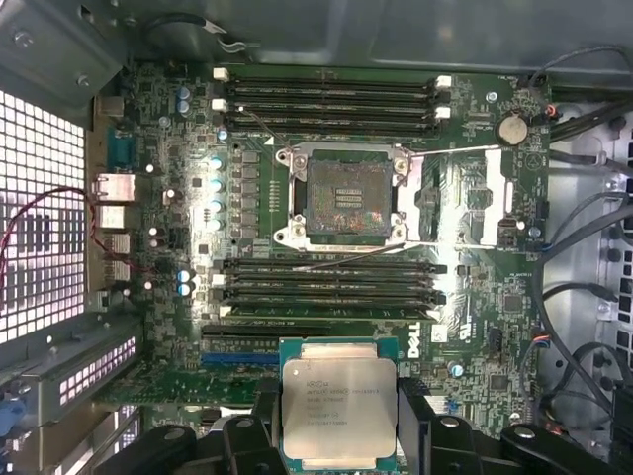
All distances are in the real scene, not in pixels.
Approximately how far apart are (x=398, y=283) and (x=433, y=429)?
177 mm

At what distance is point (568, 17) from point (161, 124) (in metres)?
0.253

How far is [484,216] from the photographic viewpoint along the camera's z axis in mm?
277

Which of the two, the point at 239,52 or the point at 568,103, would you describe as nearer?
the point at 239,52

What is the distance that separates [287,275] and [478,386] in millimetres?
162

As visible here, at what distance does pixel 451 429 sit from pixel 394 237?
179mm

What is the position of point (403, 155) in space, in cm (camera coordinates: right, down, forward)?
(6.1, -6.1, 27.5)

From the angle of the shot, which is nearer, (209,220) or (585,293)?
(209,220)

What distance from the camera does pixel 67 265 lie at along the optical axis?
22.1 centimetres

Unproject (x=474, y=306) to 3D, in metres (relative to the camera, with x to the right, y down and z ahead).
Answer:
(0.115, 0.046, 0.283)

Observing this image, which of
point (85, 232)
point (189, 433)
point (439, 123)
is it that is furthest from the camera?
point (439, 123)

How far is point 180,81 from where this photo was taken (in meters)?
0.272

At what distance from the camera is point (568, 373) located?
11.04 inches

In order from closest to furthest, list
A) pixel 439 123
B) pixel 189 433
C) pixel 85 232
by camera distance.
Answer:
1. pixel 189 433
2. pixel 85 232
3. pixel 439 123

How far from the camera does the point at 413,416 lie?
11.8 centimetres

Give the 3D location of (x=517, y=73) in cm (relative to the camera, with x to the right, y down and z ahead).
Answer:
(14.3, -12.0, 27.6)

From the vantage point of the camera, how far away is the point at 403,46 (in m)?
0.246

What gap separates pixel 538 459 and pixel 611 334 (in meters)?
0.269

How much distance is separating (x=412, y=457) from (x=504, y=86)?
26.2 centimetres

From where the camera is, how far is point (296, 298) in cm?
27.7

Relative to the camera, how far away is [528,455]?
0.095 meters

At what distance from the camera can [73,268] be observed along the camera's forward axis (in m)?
0.226
